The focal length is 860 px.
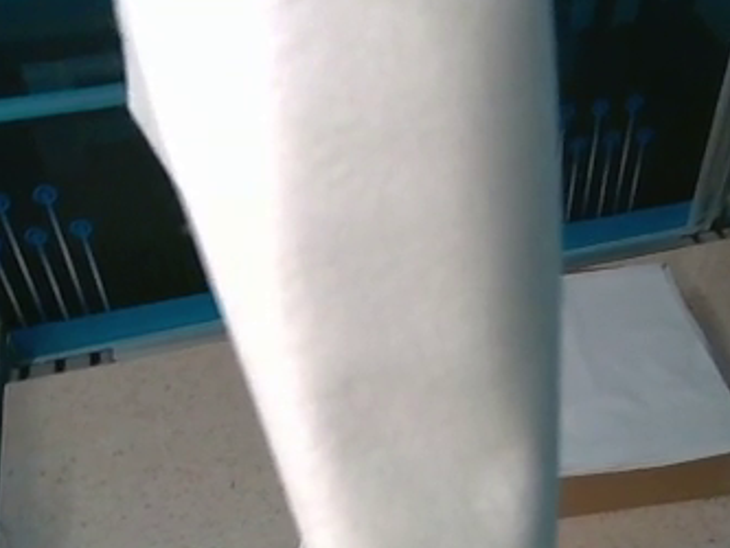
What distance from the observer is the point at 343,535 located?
0.05 meters

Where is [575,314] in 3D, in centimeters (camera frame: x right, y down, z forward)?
(17.5, 3.4, 70.0)

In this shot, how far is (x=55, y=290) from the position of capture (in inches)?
31.40

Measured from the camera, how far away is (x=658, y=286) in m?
0.72

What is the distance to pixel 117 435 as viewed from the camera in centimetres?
70.4

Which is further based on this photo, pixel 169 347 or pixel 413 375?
pixel 169 347

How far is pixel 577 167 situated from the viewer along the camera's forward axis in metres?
0.85

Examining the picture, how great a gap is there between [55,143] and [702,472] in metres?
0.56

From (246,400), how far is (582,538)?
0.965 ft

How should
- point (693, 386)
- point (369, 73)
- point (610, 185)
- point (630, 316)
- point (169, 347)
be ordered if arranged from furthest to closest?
point (610, 185) → point (169, 347) → point (630, 316) → point (693, 386) → point (369, 73)

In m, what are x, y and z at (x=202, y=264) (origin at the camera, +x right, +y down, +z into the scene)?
(-0.149, -0.009, 0.819)

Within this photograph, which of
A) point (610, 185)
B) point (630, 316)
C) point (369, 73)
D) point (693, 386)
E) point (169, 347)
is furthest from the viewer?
point (610, 185)

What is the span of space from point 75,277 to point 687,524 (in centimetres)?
55.8

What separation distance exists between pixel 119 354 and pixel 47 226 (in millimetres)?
127

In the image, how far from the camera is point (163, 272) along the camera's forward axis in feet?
2.67

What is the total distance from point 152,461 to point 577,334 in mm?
350

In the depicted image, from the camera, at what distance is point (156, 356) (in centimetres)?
76.7

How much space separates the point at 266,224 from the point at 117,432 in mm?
691

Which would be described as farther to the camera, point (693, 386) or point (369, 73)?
point (693, 386)

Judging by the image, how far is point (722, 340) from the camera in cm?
75.2

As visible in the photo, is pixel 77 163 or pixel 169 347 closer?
pixel 77 163

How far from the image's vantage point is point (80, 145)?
71.2cm

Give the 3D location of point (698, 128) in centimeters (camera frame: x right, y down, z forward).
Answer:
(34.3, -15.1, 85.7)
